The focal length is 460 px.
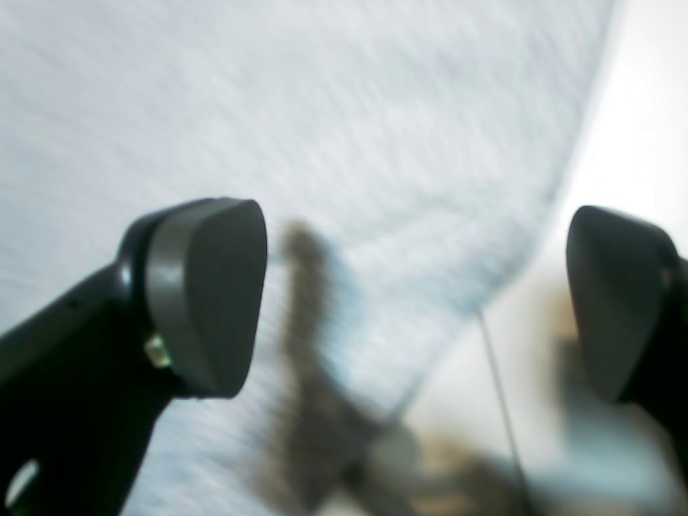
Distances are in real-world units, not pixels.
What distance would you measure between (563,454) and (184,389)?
0.091 metres

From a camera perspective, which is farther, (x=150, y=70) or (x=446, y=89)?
(x=150, y=70)

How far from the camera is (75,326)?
0.067m

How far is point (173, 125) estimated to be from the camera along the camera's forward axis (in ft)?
0.512

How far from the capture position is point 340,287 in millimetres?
134

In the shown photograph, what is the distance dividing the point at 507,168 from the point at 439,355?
0.052m

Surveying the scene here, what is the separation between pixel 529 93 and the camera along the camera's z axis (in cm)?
10.5

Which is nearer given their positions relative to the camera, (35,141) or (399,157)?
(399,157)

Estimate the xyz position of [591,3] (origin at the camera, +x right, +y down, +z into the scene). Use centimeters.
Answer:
(5.5, -5.6, 9.6)

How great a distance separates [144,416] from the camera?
0.254ft

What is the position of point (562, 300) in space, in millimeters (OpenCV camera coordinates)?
(53, 10, 105)

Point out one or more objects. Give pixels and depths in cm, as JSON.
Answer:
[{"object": "blurred T-shirt", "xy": [252, 122], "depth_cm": 14.2}]

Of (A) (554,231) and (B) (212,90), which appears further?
(B) (212,90)

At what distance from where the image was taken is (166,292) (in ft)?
0.239

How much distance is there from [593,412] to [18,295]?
211mm

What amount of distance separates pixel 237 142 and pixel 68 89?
0.073 m

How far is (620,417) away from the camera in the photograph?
0.102m

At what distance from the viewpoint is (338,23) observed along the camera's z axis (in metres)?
0.126
